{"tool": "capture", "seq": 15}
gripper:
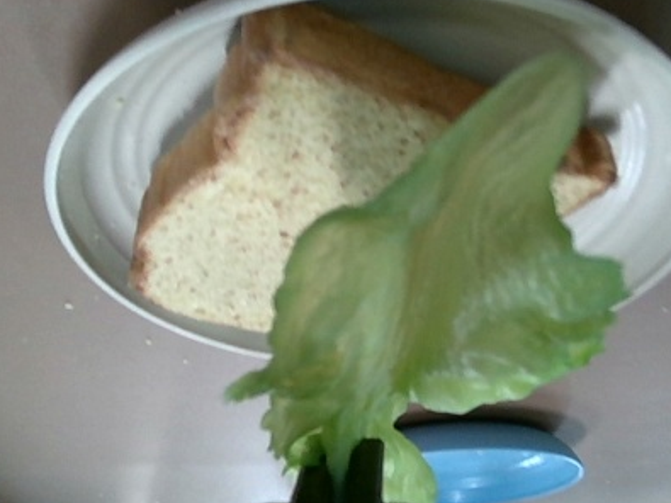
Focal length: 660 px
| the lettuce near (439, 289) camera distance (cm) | 14.3 |
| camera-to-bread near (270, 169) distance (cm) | 17.0 |
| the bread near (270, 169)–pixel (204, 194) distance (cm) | 2.1 |
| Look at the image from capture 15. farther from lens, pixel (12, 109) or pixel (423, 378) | pixel (12, 109) |
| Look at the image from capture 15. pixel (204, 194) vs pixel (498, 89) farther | pixel (204, 194) |
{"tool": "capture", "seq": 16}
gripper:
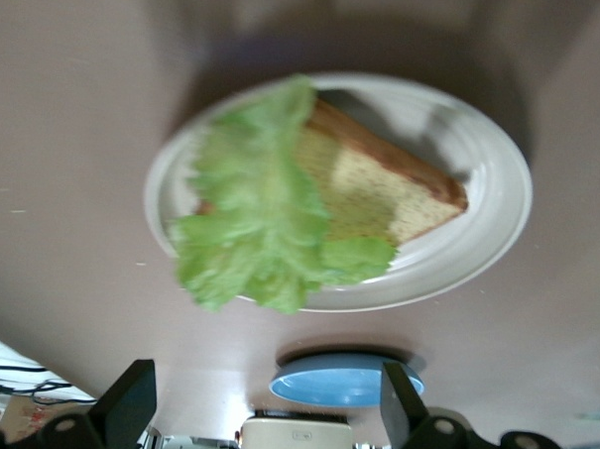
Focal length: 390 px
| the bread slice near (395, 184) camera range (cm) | 18.2 |
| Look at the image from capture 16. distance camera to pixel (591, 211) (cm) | 22.9 |
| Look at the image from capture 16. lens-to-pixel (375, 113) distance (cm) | 16.8 |
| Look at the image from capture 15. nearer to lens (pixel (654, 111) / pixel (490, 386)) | pixel (490, 386) |
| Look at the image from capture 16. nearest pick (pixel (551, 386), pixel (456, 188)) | pixel (456, 188) |
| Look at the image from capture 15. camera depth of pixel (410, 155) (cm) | 16.9 |
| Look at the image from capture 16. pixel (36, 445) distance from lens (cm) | 9.9 |
